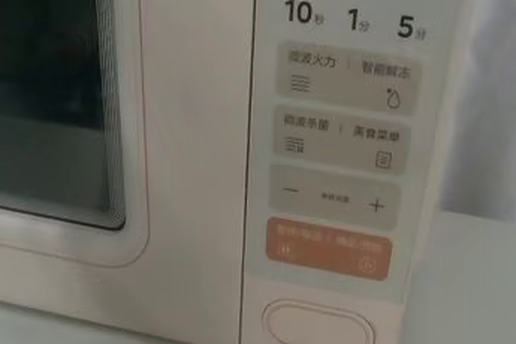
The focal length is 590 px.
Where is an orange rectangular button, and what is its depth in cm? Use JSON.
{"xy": [326, 252], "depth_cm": 27.6}
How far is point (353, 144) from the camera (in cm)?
25.0
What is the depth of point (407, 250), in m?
0.268
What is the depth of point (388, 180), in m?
0.255
